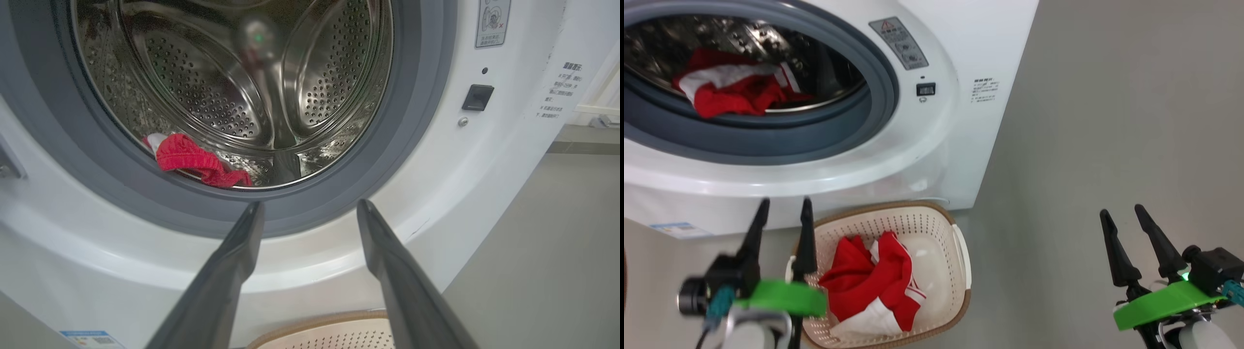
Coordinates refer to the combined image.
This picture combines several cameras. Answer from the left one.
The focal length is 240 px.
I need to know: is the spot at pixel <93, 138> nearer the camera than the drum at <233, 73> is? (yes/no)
yes
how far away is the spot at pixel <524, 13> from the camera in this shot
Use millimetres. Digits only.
164
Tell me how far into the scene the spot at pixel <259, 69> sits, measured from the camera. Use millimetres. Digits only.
482
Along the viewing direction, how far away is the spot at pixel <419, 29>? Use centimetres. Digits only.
17.1
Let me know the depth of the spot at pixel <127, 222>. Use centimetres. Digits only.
23.3
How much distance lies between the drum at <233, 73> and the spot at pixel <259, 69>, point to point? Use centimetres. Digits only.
5.6
